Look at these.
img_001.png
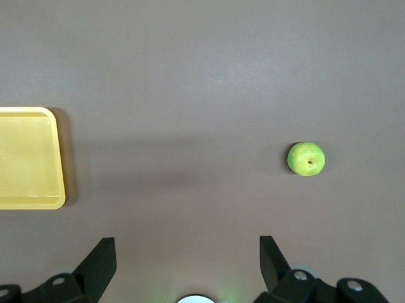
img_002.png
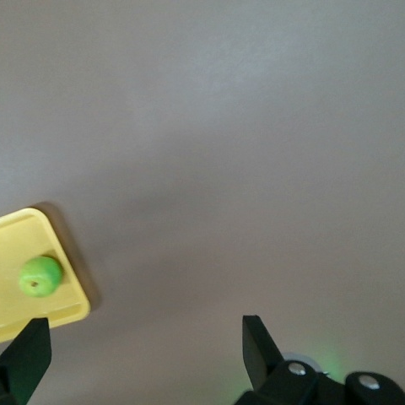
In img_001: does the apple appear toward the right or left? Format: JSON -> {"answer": "right"}
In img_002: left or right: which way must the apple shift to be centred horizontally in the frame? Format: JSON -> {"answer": "right"}
